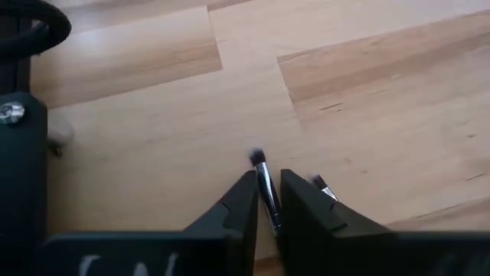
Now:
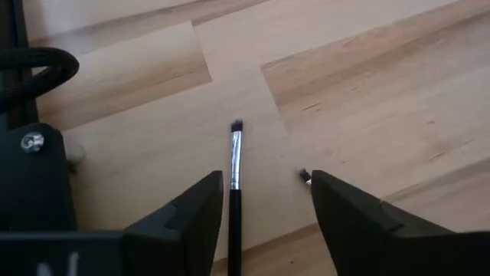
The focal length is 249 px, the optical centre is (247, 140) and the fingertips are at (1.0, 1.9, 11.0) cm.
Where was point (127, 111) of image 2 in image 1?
[126, 94]
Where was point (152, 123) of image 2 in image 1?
[154, 108]
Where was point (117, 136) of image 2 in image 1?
[112, 119]
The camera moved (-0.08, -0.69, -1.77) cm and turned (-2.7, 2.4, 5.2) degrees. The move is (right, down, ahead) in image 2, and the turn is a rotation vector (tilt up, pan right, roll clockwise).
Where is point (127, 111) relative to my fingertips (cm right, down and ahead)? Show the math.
In image 1: (126, 94)
Lens distortion: small
Corrected for the turn = (126, 94) rotated by (2.7, -2.4, -5.2) degrees = (107, 93)
Disparity in x = 107 − 127 = -20 px
Pixels from centre = 107 − 247 = -140 px
Depth = (focal length × move right − pixels from centre × move ahead) / disparity = (249 × (-0.08) − (-140) × (-1.77)) / (-20) = (-19.92 − 247.8) / (-20) = -267.72 / (-20) = 13.4 cm
Right of the camera = (x − centre x) × depth / focal length = (127 − 247) × 13.4 / 249 = -6.5 cm
Down from the camera = (y − centre y) × depth / focal length = (111 − 140) × 13.4 / 249 = -1.6 cm
Offset = (right, down, depth) − fingertips = (-6.5, -1.6, 13.4) − (1.0, 1.9, 11.0) = (-7.5, -3.5, 2.4) cm
If I closed now, would that point be between the fingertips? no
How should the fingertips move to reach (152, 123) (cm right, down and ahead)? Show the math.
In image 1: (154, 108)
Lens distortion: small
Corrected for the turn = (154, 108) rotated by (2.7, -2.4, -5.2) degrees = (138, 105)
Disparity in y = 105 − 123 = -18 px
Pixels from centre = 105 − 140 = -35 px
Depth = (focal length × move down − pixels from centre × move ahead) / disparity = (249 × (-0.69) − (-35) × (-1.77)) / (-18) = (-171.81 − 61.95) / (-18) = -233.76 / (-18) = 13.0 cm
Right of the camera = (x − centre x) × depth / focal length = (152 − 247) × 13.0 / 249 = -5.0 cm
Down from the camera = (y − centre y) × depth / focal length = (123 − 140) × 13.0 / 249 = -0.9 cm
Offset = (right, down, depth) − fingertips = (-5.0, -0.9, 13.0) − (1.0, 1.9, 11.0) = (-6.0, -2.8, 2.0) cm
If I closed now, would that point be between the fingertips? no
